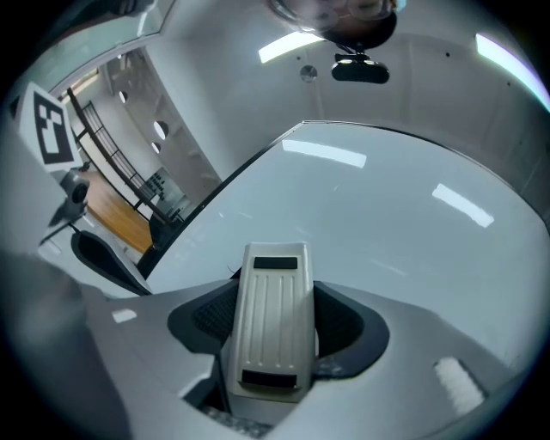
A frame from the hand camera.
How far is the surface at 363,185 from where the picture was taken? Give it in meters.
0.158 metres

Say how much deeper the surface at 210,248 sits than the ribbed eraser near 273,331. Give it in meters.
0.094 metres

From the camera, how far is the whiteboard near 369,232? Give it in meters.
0.117 metres

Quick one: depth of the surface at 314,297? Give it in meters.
0.079 metres

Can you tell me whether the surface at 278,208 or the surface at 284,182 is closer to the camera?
the surface at 278,208

